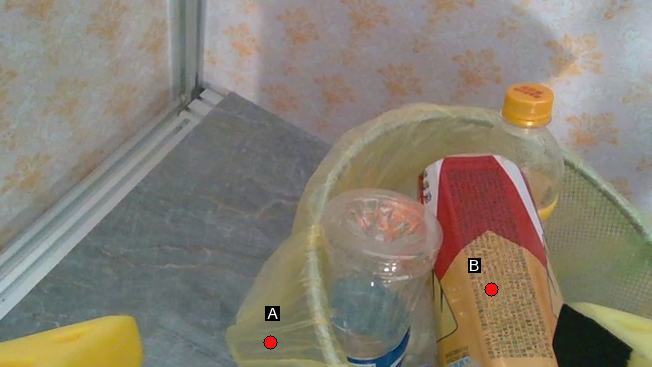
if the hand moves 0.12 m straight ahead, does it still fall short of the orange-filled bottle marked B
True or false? False.
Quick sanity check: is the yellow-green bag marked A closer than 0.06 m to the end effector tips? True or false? False.
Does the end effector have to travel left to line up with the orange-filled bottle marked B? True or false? False.
